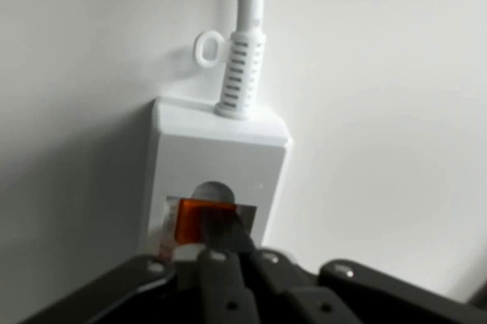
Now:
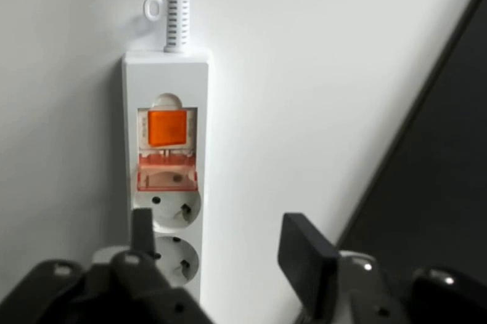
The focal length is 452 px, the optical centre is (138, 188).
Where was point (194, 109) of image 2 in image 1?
[251, 208]
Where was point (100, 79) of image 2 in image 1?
[115, 128]
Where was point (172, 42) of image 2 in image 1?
[230, 102]
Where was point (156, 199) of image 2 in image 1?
hidden
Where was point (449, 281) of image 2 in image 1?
on the gripper
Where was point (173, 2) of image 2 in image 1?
[241, 45]
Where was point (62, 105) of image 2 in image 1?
[56, 156]
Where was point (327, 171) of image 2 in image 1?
hidden
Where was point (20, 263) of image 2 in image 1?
out of view
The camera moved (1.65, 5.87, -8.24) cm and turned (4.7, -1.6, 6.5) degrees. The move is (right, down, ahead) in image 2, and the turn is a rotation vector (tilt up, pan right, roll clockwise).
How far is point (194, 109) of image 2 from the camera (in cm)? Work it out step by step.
In image 1: (251, 208)
Lens distortion: small
Without the rotation = (251, 208) rotated by (-4.7, 1.6, -6.5) degrees = (269, 232)
Shift in y = 232 − 109 = 123 px
Pixels from centre = 232 − 188 = 44 px
Depth = (focal length × move down − pixels from centre × move ahead) / shift = (452 × 5.87 − 44 × (-8.24)) / 123 = (2653.24 − (-362.56)) / 123 = 3015.8 / 123 = 24.5 cm
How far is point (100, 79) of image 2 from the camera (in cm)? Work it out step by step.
In image 1: (115, 128)
Lens distortion: small
Without the rotation = (115, 128) rotated by (-4.7, 1.6, -6.5) degrees = (123, 168)
Shift in y = 168 − 79 = 89 px
Pixels from centre = 168 − 188 = -20 px
Depth = (focal length × move down − pixels from centre × move ahead) / shift = (452 × 5.87 − (-20) × (-8.24)) / 89 = (2653.24 − 164.8) / 89 = 2488.44 / 89 = 28.0 cm
